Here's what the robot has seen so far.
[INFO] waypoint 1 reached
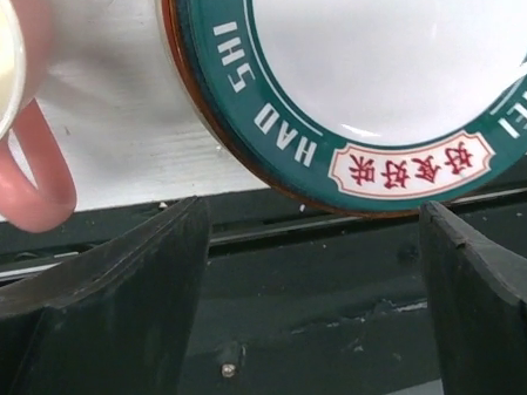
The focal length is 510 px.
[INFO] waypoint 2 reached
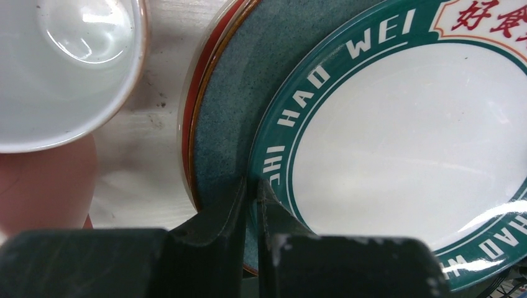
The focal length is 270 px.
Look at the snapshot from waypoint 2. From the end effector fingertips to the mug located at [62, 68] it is 117 mm.
